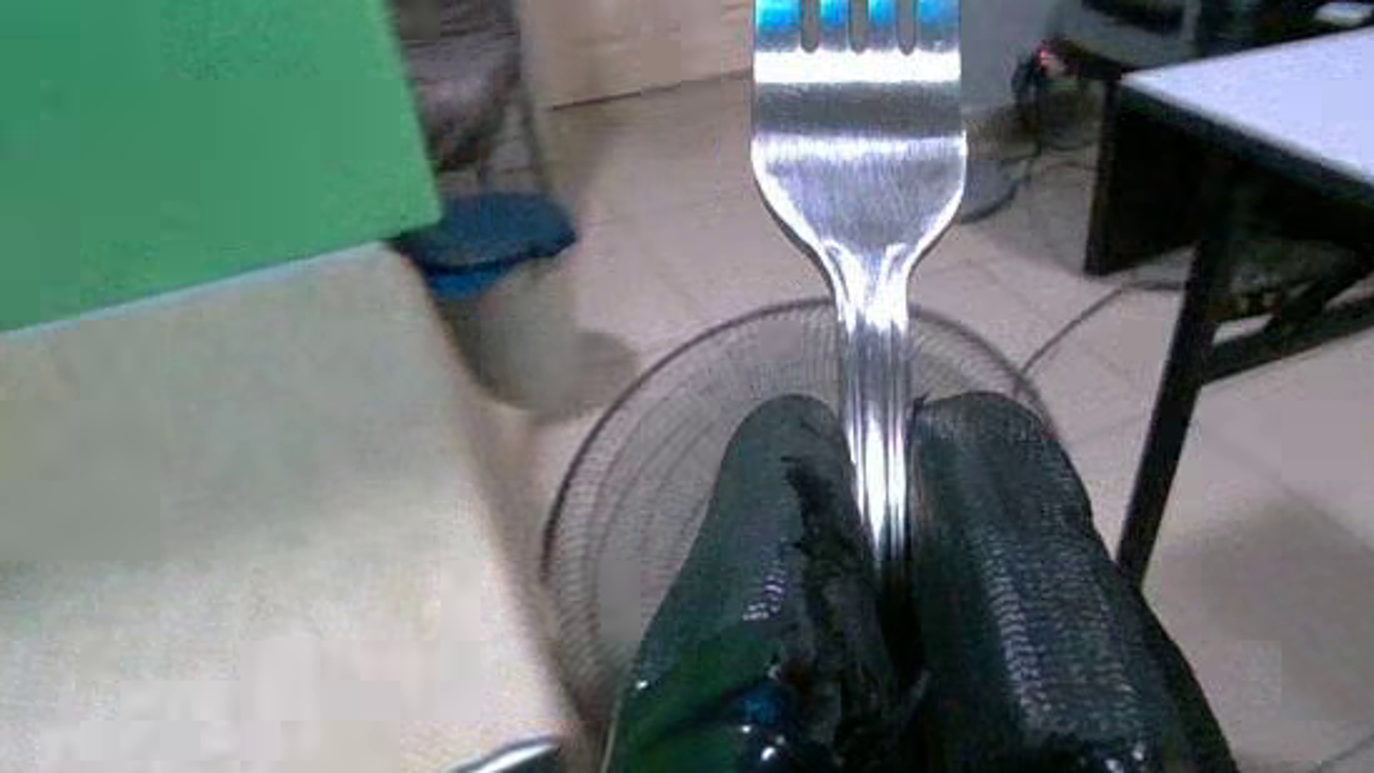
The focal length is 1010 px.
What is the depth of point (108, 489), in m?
0.401
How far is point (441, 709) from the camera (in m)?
0.304
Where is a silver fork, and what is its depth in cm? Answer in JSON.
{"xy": [859, 146], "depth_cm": 11.8}
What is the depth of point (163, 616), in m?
0.340
